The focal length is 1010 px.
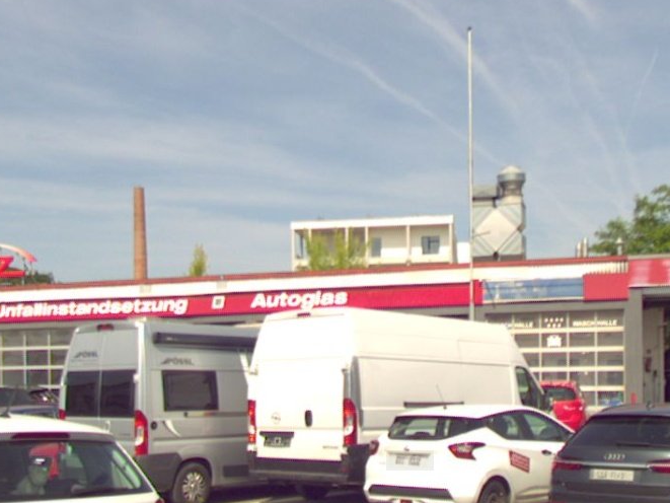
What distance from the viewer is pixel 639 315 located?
98.2 ft

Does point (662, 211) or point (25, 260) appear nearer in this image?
point (25, 260)

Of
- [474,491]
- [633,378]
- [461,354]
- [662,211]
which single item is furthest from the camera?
[662,211]

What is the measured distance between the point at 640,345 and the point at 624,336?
1.72ft

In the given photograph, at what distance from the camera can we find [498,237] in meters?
44.2

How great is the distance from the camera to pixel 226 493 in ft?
16.4

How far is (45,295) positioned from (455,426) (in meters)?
33.0

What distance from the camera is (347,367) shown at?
13488 mm

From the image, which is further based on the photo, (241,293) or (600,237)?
(600,237)

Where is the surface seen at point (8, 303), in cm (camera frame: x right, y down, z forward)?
(-1190, 186, 3642)

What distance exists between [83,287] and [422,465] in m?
32.8

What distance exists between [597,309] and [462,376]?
1601cm

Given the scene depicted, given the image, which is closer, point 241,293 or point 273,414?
point 273,414

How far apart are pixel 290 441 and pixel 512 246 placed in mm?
31154

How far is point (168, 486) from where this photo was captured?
14.7 ft

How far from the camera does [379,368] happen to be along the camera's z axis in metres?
13.9

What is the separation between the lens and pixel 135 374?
13.8m

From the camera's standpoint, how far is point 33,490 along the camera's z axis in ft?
13.7

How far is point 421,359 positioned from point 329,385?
168 cm

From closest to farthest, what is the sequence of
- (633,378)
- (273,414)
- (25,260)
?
(273,414) < (633,378) < (25,260)

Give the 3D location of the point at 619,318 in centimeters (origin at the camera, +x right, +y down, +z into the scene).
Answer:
(839, 198, 3021)

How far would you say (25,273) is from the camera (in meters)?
43.8

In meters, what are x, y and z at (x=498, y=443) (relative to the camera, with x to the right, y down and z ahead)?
(1.95, 2.23, 11.98)
